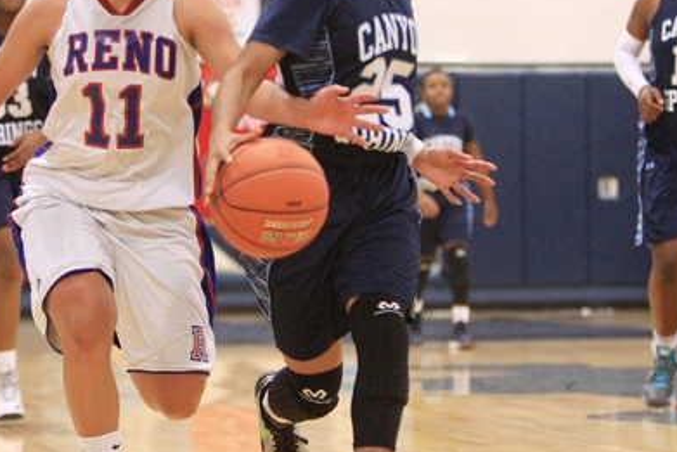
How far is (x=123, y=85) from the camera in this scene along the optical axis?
23.4ft

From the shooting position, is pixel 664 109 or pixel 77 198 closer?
pixel 77 198

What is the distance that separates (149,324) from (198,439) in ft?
11.5

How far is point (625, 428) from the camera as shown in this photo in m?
10.8

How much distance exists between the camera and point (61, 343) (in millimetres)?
7006

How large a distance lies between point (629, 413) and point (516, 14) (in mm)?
14202

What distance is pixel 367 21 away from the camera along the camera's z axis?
7.05 meters

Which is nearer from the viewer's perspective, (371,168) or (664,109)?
(371,168)

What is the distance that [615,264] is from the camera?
25.3 metres

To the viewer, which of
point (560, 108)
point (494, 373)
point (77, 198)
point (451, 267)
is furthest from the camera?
point (560, 108)

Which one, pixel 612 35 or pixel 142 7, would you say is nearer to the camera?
pixel 142 7

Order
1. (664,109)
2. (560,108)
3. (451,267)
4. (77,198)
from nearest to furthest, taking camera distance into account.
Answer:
(77,198) → (664,109) → (451,267) → (560,108)

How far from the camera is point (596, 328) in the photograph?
71.2 ft

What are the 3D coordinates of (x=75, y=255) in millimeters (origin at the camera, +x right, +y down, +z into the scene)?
(-665, 74, 6865)

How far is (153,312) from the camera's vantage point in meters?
7.16

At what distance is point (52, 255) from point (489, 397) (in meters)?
6.46

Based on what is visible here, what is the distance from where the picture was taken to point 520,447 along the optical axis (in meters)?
9.96

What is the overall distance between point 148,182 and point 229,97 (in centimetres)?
64

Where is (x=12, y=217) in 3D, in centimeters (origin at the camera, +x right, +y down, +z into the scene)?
(-87, -2, 729)

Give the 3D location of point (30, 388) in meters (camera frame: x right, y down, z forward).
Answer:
(-1.62, 0.85, 14.26)

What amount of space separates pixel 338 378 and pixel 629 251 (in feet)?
59.6

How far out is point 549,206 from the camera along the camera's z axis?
991 inches

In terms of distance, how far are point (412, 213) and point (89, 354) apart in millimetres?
991
